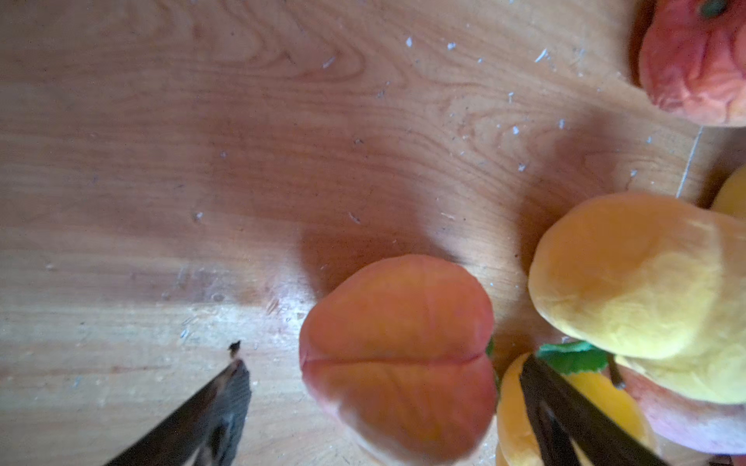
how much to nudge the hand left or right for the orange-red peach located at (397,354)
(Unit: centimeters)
0.6cm to the right.

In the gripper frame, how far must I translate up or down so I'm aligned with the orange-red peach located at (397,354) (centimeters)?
2.3cm up.

